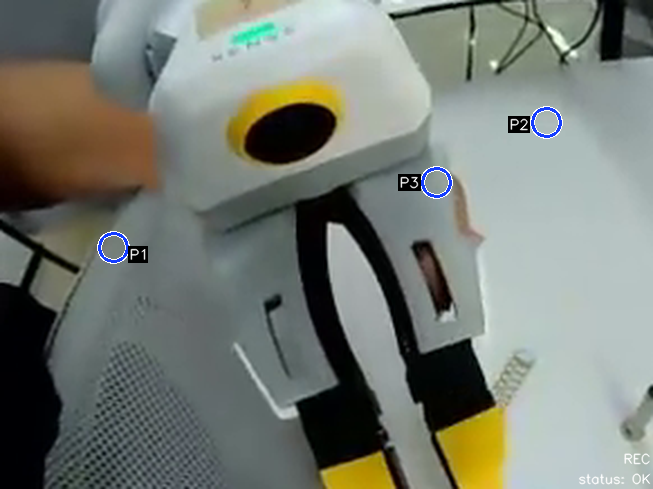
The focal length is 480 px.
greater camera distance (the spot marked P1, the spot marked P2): spot marked P2
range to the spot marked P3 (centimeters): 14.3
